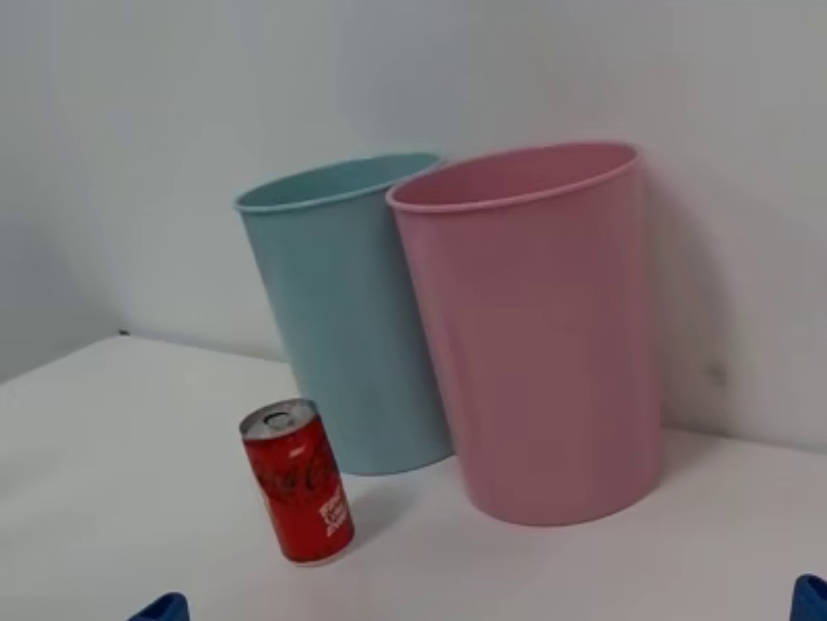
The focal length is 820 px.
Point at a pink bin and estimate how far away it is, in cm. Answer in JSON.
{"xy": [535, 302], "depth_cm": 46.9}
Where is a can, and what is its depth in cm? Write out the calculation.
Position in the image: (293, 463)
Edge pixels: (272, 405), (327, 556)
Apparent span = √((327 - 272)² + (556 - 405)²) = 161 px
Actual span ≈ 10.8 cm
Distance = focal length × actual span / apparent span = 820 × 10.8 / 161 = 55.0 cm
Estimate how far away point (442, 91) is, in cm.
62.5
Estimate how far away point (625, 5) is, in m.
0.510
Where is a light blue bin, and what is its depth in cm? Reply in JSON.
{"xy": [331, 265], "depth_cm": 56.8}
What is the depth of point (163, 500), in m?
0.669
